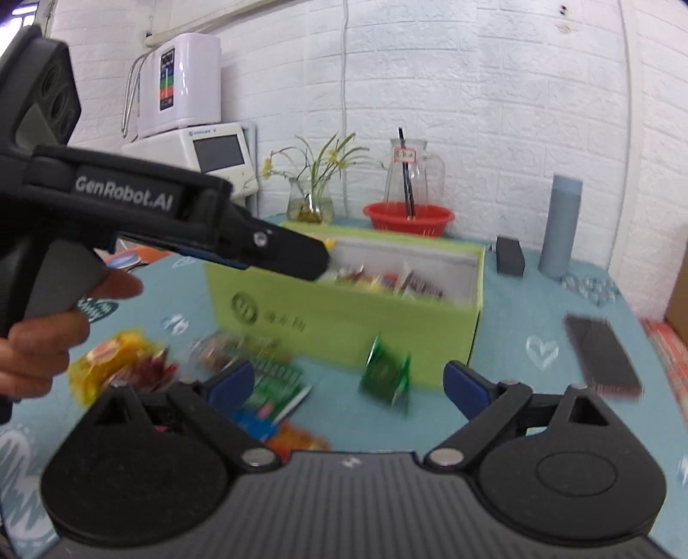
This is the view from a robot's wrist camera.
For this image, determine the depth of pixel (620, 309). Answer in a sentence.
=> I'd say 393 mm.
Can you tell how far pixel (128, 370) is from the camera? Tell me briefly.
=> Approximately 219 mm.
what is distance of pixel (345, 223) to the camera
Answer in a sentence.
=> It's 773 mm away.
